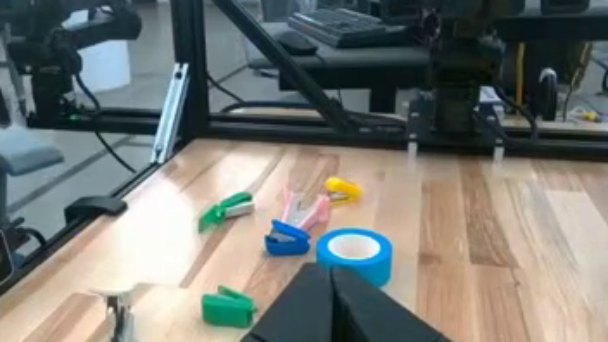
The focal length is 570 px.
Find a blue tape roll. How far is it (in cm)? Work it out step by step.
Location: (353, 247)
Edges: (321, 238), (391, 264)
Span in the image = √((391 - 321)² + (264 - 238)²) = 75 px
Real span ≈ 6.1 cm
Distance = focal length · real span / span in the image = 570 · 6.1 / 75 = 46.4 cm
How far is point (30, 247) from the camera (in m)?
0.517
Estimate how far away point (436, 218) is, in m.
0.562
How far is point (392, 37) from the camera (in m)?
1.131
